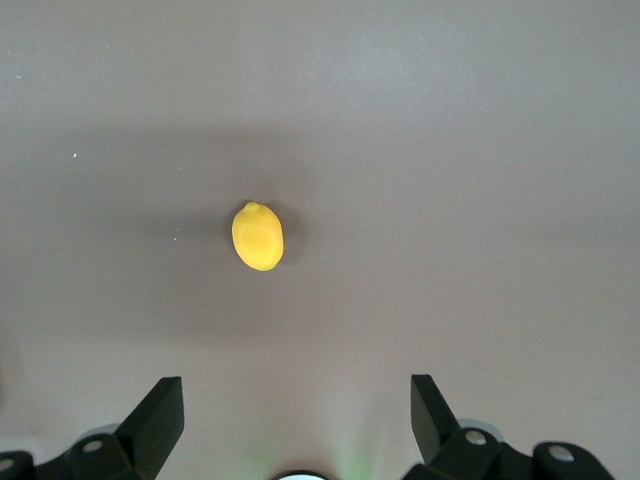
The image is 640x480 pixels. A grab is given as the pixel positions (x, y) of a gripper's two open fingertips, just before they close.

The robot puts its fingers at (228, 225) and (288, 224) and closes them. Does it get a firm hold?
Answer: Yes

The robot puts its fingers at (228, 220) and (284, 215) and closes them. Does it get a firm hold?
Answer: Yes

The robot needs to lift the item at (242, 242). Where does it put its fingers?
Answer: [[226, 234], [290, 233]]

